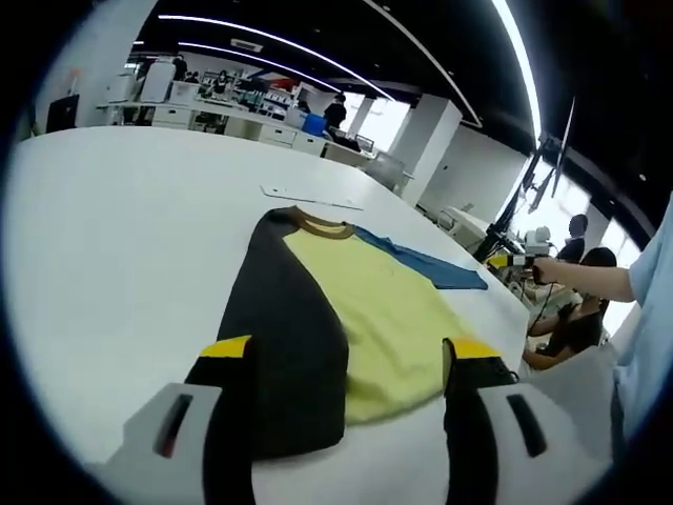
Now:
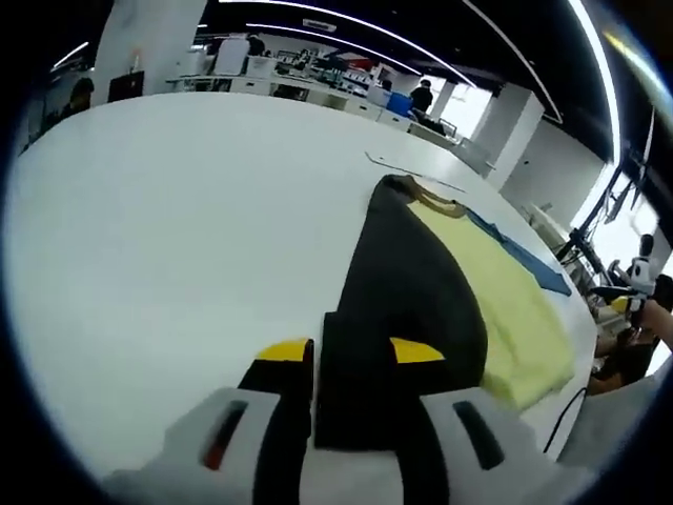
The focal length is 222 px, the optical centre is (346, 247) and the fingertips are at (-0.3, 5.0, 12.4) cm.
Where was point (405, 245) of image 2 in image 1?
[273, 277]
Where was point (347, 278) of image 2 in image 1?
[223, 318]
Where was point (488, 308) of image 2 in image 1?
[363, 320]
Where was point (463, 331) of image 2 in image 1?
[326, 350]
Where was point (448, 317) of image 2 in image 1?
[312, 339]
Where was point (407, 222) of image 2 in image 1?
[278, 255]
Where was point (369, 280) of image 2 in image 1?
[242, 317]
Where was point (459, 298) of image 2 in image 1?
[322, 320]
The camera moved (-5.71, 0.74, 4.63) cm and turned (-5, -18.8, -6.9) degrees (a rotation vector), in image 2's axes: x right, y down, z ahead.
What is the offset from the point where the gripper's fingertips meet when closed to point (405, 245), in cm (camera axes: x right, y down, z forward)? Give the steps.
Same point in image 1: (273, 277)
Lens distortion: too large to triangulate
Depth ≈ 19.9 cm
Right of the camera = (x - centre x) · depth / focal length = (405 - 346) · 19.9 / 222 = 5.3 cm
Down from the camera = (y - centre y) · depth / focal length = (245 - 247) · 19.9 / 222 = -0.2 cm
From the fingertips = (right, down, depth) - fingertips = (5.3, -0.2, 19.9) - (-0.3, 5.0, 12.4) = (5.6, -5.2, 7.5) cm
Is that point where the fingertips would close? no
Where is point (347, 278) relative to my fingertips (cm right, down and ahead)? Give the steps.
Same point in image 1: (223, 318)
Lens distortion: too large to triangulate
Depth ≈ 17.4 cm
Right of the camera = (x - centre x) · depth / focal length = (347 - 346) · 17.4 / 222 = 0.1 cm
Down from the camera = (y - centre y) · depth / focal length = (278 - 247) · 17.4 / 222 = 2.4 cm
From the fingertips = (right, down, depth) - fingertips = (0.1, 2.4, 17.4) - (-0.3, 5.0, 12.4) = (0.4, -2.6, 5.0) cm
Is that point where the fingertips would close? no
